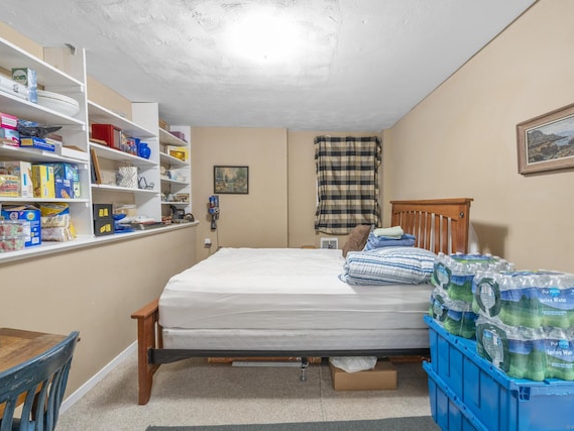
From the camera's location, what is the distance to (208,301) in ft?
5.74

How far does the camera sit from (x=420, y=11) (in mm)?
1534

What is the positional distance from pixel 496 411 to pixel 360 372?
2.82ft

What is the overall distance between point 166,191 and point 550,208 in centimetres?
412

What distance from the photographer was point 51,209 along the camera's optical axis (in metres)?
1.90

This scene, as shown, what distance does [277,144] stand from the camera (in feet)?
13.2

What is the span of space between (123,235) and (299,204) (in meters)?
2.62

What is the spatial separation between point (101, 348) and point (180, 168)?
8.68 ft

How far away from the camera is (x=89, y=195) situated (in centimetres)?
205

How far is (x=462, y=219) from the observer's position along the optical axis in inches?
72.0

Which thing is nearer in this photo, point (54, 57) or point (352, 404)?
point (352, 404)

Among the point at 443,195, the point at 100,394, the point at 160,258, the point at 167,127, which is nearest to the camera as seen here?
the point at 100,394

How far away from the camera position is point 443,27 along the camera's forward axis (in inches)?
66.1

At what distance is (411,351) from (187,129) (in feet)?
12.9

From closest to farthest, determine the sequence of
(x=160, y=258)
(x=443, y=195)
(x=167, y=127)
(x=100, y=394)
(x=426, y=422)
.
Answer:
(x=426, y=422) → (x=100, y=394) → (x=443, y=195) → (x=160, y=258) → (x=167, y=127)

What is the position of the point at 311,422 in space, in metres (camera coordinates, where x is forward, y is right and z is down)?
(1.56, 0.15, 1.24)

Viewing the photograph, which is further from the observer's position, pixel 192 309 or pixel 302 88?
pixel 302 88

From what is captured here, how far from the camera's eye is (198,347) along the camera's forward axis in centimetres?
179

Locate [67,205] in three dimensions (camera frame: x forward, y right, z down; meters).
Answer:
(1.97, -1.60, -0.07)

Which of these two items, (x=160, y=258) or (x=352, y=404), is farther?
(x=160, y=258)

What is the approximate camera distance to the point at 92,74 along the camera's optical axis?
2.43 m

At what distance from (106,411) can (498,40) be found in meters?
3.58

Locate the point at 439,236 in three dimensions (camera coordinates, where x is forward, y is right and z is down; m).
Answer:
(2.15, 1.29, 0.18)
